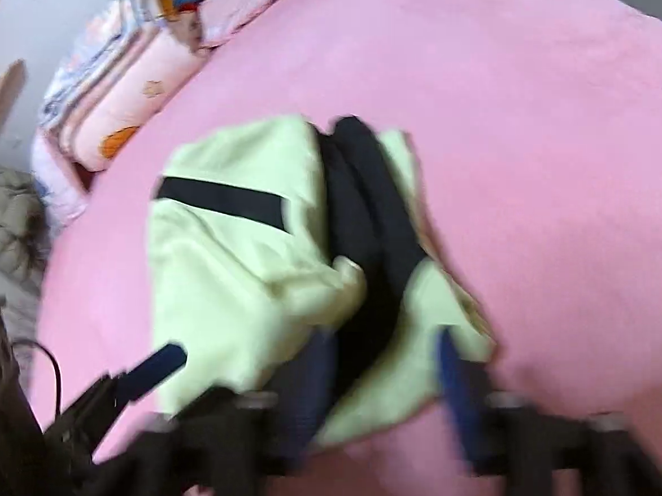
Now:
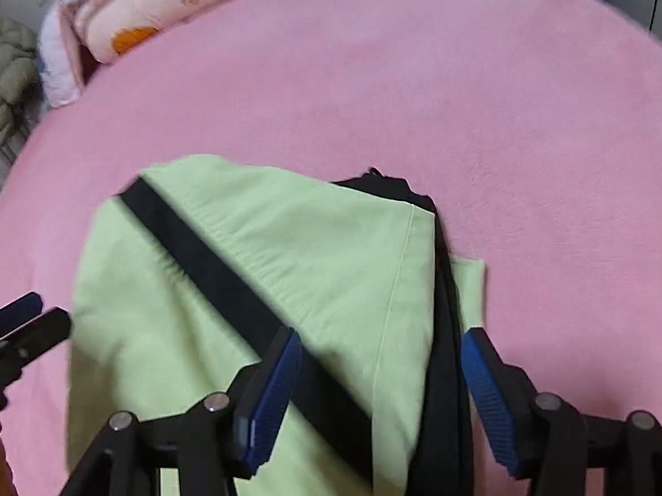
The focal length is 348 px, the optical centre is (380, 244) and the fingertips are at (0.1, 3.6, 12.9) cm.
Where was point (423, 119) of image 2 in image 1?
[351, 82]
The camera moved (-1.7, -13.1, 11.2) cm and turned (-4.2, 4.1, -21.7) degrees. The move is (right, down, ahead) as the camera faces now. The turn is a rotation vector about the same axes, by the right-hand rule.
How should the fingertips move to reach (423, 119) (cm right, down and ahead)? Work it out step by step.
In image 1: (351, 82)
Lens distortion: too large to triangulate
Estimated depth: about 28.6 cm
Right of the camera: about 3.7 cm
Down from the camera: about -10.9 cm
Offset = (right, down, depth) - fingertips = (3.7, -10.9, 28.6) - (0.1, 3.6, 12.9) = (3.6, -14.5, 15.7) cm
If I closed now, would that point be between the fingertips? no
